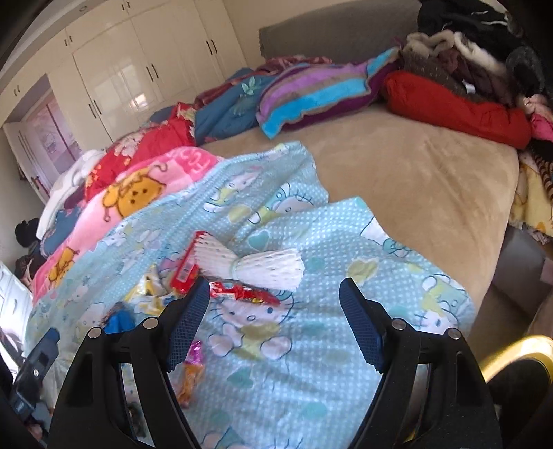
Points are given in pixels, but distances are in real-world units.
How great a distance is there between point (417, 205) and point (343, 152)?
0.682ft

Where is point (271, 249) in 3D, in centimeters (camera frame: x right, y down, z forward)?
(-0.4, 2.7, 25.9)

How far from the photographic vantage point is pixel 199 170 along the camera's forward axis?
49.0cm

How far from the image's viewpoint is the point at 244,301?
9.06 inches

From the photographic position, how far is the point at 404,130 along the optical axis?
1.381ft

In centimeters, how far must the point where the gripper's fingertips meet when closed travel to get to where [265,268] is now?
8.0

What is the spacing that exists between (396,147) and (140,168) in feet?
2.02

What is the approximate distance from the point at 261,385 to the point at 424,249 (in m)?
0.23

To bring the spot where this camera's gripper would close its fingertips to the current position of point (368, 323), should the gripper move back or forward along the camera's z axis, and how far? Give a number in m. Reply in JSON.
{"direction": "back", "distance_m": 0.054}

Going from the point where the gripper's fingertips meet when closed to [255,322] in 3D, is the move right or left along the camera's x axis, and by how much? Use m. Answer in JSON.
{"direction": "left", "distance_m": 0.021}

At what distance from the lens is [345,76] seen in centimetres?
50.7

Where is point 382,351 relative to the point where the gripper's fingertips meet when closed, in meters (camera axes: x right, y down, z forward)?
(0.039, 0.010, -0.068)

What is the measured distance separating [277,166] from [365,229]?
0.811 feet

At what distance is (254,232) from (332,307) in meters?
0.14

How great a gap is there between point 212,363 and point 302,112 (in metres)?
0.58

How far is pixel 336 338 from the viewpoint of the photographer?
16.7 centimetres

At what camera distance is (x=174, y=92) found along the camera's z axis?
78.15 inches

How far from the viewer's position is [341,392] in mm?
132

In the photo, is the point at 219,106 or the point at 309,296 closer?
the point at 309,296

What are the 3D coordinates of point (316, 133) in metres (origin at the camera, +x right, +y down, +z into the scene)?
(0.109, -0.248, 0.519)

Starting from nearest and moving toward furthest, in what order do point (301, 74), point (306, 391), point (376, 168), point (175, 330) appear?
point (175, 330) → point (306, 391) → point (376, 168) → point (301, 74)

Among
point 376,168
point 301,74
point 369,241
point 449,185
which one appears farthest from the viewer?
point 301,74

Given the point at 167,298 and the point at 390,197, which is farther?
the point at 390,197

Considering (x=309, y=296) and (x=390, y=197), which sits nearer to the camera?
(x=309, y=296)

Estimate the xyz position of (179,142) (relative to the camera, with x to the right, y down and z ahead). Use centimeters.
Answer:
(-31.6, -28.0, 61.2)

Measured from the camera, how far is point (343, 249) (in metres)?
0.23

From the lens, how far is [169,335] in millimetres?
68
